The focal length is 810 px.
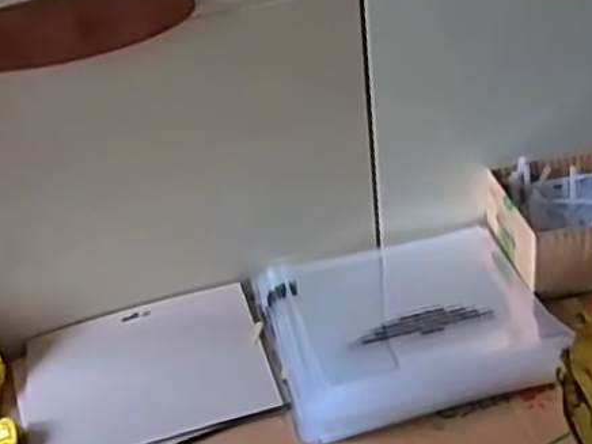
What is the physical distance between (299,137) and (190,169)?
0.100 m

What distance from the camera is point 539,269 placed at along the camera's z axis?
0.690 meters

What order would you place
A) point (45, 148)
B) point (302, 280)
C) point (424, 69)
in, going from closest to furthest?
point (45, 148), point (302, 280), point (424, 69)

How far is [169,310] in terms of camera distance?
2.483 feet

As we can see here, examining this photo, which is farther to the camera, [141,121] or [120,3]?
[141,121]

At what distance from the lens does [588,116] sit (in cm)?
85.2

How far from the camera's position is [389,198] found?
893 millimetres

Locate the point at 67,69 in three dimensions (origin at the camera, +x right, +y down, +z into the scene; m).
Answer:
(-0.178, -0.119, 0.654)

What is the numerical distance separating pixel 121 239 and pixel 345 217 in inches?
8.17

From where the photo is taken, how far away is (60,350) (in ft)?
2.346

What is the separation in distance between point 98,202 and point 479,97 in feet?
1.358

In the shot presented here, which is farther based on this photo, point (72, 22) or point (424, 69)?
point (424, 69)

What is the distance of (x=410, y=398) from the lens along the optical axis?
637 mm

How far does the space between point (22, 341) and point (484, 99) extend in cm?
52.0

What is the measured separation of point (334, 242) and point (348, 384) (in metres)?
0.186

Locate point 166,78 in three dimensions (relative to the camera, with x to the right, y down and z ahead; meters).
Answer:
(-0.106, -0.119, 0.684)

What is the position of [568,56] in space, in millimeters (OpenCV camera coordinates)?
(284, -173, 832)

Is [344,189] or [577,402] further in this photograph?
[344,189]

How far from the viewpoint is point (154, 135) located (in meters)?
0.704

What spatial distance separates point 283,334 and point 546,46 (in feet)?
1.363

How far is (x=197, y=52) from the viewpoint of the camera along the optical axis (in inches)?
26.71

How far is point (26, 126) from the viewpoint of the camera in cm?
67.0

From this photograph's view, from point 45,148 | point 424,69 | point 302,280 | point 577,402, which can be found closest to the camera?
point 577,402
